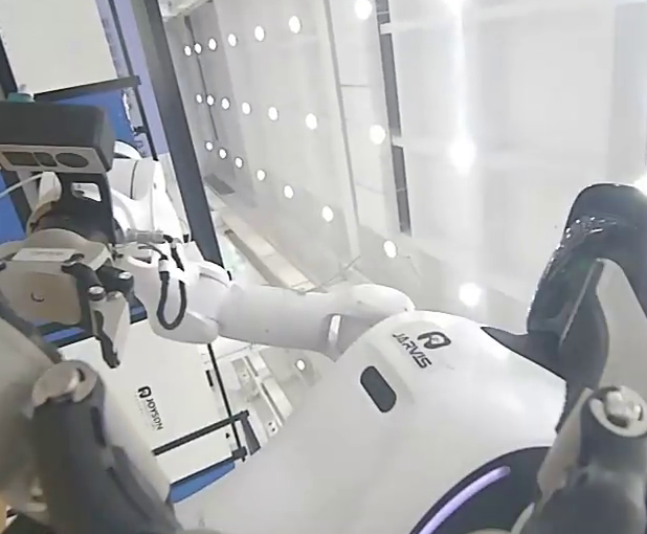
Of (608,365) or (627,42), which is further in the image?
(627,42)

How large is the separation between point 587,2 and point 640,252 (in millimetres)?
4298

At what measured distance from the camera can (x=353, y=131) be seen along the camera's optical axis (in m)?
6.177

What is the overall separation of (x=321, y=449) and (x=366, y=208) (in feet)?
20.048

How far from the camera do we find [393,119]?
5.668m

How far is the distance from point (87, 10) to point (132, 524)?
3.197 meters

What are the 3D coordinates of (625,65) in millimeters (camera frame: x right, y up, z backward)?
(2512, 1674, -3920)

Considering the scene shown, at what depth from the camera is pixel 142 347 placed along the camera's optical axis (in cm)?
350.5

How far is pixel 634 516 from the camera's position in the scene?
6.7 cm

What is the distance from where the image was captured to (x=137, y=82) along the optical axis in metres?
2.880

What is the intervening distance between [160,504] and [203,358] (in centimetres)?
379.8

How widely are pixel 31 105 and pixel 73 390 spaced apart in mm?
279

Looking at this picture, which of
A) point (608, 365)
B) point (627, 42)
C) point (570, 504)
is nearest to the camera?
point (570, 504)

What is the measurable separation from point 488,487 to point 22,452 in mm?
433

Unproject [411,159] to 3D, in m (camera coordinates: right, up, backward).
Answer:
(1.003, 1.217, -5.613)

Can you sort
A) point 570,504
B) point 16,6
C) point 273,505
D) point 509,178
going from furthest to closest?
point 509,178 > point 16,6 > point 273,505 > point 570,504

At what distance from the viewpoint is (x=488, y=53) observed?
4518 mm

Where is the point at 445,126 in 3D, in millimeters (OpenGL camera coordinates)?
(1288, 1487, -5186)

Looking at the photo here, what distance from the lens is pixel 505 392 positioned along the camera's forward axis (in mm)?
476

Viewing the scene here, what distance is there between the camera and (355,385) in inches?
21.71

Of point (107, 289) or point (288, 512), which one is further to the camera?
point (288, 512)

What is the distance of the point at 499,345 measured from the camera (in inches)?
21.24

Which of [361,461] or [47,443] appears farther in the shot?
[361,461]
